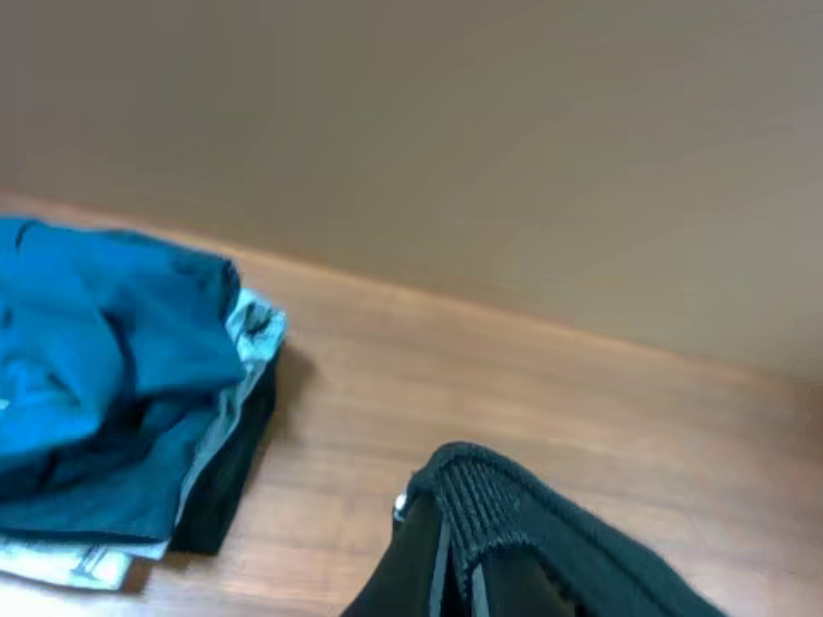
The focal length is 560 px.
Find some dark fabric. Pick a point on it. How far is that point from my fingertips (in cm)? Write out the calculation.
Where the fingertips would meet: at (460, 506), depth ≈ 9.5 cm
Dark fabric: at (71, 316), depth ≈ 40.3 cm
Forward = object depth − fingertip depth = 40.3 − 9.5 = 30.8 cm
Right of the fingertips ≈ -28.8 cm
Down from the fingertips ≈ -2.9 cm
Total distance = √(forward² + right² + down²) = √(30.8² + (-28.8)² + (-2.9)²) = 42.3 cm
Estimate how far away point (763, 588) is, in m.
0.604
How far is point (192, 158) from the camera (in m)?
0.581
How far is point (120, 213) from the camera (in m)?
0.657
